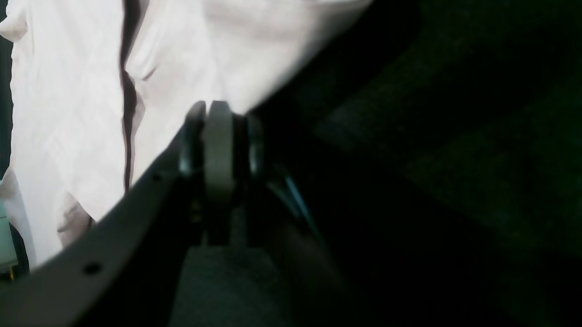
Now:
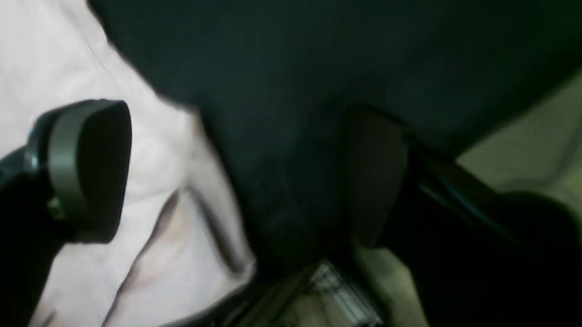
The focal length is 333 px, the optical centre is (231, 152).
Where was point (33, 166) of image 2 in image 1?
on the gripper
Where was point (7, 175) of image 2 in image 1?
on the gripper
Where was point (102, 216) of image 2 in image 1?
on the gripper
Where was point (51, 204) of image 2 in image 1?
on the gripper
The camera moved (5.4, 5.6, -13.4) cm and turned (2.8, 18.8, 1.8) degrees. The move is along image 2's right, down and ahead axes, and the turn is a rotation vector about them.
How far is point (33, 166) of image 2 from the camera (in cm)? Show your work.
Match in image 1: it moves with the camera, so can't triangulate
Estimated depth ≈ 6.9 cm
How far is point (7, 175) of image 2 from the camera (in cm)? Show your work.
Match in image 1: it moves with the camera, so can't triangulate
Estimated depth ≈ 6.6 cm
